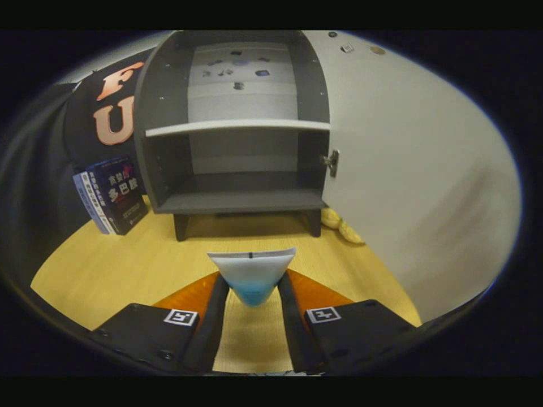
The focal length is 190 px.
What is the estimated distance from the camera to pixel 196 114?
1.347ft

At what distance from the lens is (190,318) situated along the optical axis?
61 mm

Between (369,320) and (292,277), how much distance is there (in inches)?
2.84

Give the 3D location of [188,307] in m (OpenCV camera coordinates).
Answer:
(-0.042, 0.062, 0.075)

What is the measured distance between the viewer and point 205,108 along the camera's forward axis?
408mm

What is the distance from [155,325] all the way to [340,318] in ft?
0.257

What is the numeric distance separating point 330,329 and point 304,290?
0.156ft

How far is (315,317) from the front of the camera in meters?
0.064

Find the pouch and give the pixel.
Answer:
(253, 274)

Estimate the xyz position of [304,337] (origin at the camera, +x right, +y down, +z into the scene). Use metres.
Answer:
(0.016, 0.062, 0.055)

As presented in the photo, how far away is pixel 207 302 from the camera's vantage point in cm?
8.5

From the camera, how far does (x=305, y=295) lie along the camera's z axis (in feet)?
0.307

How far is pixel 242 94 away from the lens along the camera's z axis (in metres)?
0.409

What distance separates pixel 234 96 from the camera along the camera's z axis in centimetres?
40.9

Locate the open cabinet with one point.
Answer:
(233, 121)
